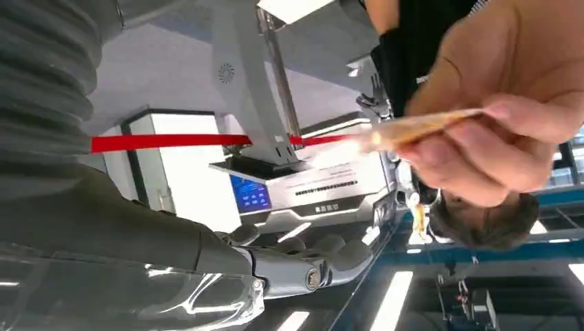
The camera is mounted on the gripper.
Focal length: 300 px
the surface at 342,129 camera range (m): 7.53
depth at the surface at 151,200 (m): 3.30
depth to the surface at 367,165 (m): 8.23
